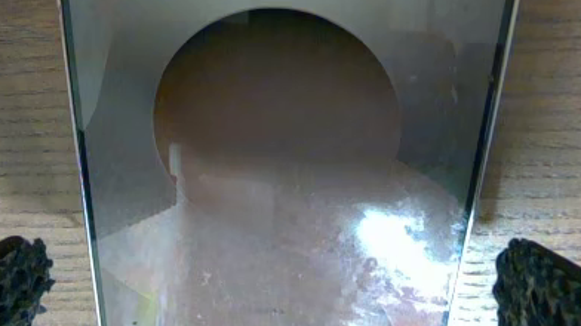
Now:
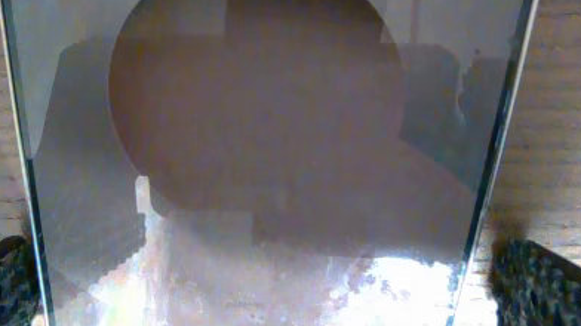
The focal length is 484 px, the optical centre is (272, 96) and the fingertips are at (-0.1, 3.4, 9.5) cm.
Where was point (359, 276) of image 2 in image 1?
[366, 276]
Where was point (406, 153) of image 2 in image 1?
[403, 171]
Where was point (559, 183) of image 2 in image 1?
[542, 195]
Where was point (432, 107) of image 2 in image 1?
[424, 133]
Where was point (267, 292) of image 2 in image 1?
[287, 290]
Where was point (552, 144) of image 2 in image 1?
[533, 161]
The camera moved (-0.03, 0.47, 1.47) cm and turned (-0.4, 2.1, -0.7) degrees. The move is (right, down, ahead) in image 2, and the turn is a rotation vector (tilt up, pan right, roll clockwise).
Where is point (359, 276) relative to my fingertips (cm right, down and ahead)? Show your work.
Same point in image 1: (366, 276)
Lens distortion: small
With the camera's turn undone = (366, 276) rotated by (0.4, -2.1, 0.7) degrees = (345, 272)
Disparity in x = 345 - 359 = -14 px
Pixels from centre = 345 - 272 = 73 px
Depth = (focal length × move right - pixels from centre × move ahead) / disparity = (484 × (-0.03) - 73 × 1.47) / (-14) = (-14.52 - 107.31) / (-14) = -121.83 / (-14) = 8.7 cm
Right of the camera = (x - centre x) × depth / focal length = (359 - 272) × 8.7 / 484 = 1.6 cm
Down from the camera = (y - centre y) × depth / focal length = (276 - 96) × 8.7 / 484 = 3.2 cm
From the fingertips = (right, down, depth) - fingertips = (1.6, 3.2, 8.7) - (-0.1, 3.4, 9.5) = (1.7, -0.2, -0.8) cm
Would closing now pinch that exact spot? yes
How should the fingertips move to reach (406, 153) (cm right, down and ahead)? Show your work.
Same point in image 1: (403, 171)
Lens distortion: small
With the camera's turn undone = (403, 171) rotated by (0.4, -2.1, 0.7) degrees = (383, 168)
Disparity in x = 383 - 406 = -23 px
Pixels from centre = 383 - 272 = 111 px
Depth = (focal length × move right - pixels from centre × move ahead) / disparity = (484 × (-0.03) - 111 × 1.47) / (-23) = (-14.52 - 163.17) / (-23) = -177.69 / (-23) = 7.7 cm
Right of the camera = (x - centre x) × depth / focal length = (406 - 272) × 7.7 / 484 = 2.1 cm
Down from the camera = (y - centre y) × depth / focal length = (153 - 96) × 7.7 / 484 = 0.9 cm
From the fingertips = (right, down, depth) - fingertips = (2.1, 0.9, 7.7) - (-0.1, 3.4, 9.5) = (2.2, -2.5, -1.8) cm
Would closing now pinch that exact spot? no
